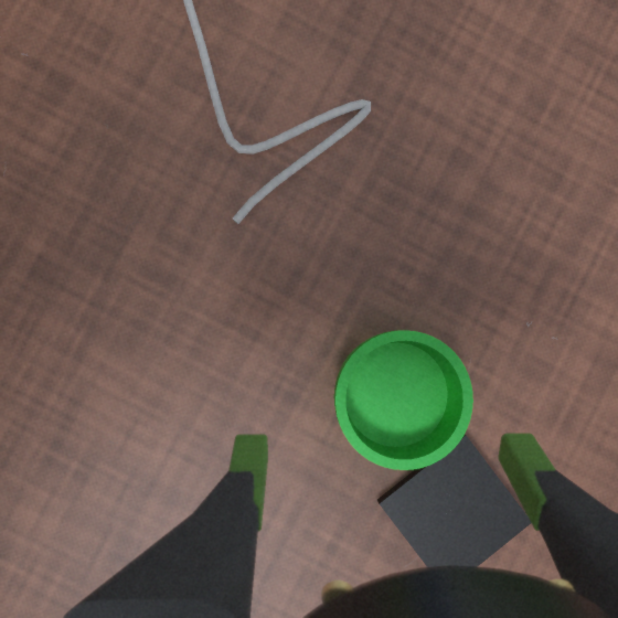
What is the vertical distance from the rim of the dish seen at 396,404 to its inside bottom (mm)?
15
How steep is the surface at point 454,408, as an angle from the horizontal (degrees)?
85
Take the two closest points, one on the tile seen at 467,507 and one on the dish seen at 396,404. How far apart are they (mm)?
5
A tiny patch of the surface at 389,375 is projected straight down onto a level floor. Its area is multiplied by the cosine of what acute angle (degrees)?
0
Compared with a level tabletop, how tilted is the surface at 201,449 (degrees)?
0
